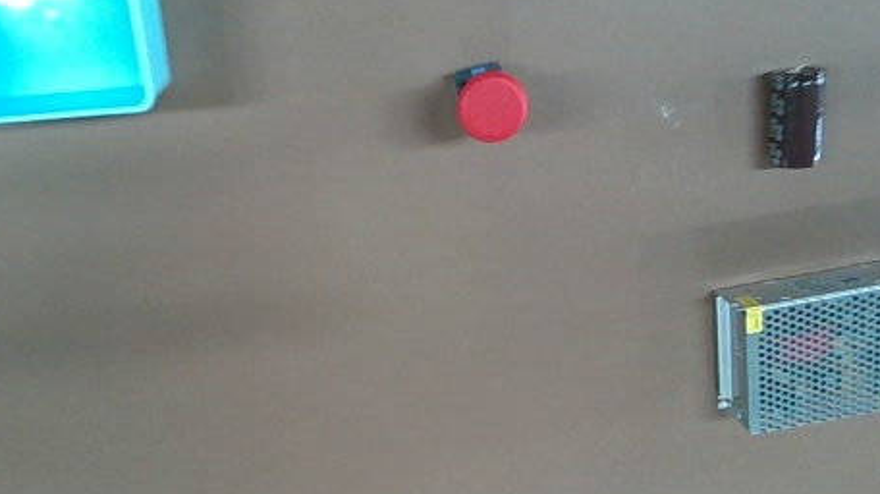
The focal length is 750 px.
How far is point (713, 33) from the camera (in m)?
0.474
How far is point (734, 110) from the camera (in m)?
0.490
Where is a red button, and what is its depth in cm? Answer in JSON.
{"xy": [491, 105], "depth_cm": 41.1}
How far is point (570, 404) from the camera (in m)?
0.556
